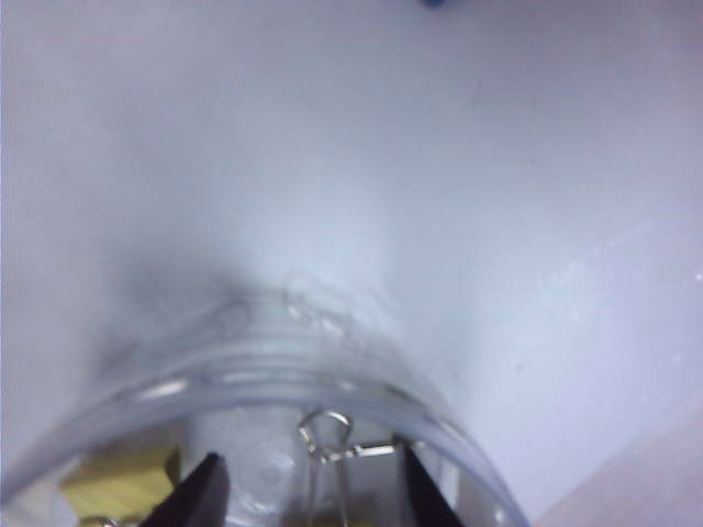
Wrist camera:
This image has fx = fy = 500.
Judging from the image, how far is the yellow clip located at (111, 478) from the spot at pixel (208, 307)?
43 millimetres

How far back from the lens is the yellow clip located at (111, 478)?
111 millimetres

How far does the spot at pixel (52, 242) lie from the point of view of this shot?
122 millimetres

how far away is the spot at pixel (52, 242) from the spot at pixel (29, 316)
20 millimetres

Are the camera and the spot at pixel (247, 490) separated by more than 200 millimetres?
no

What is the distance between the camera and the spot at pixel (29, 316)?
123 millimetres

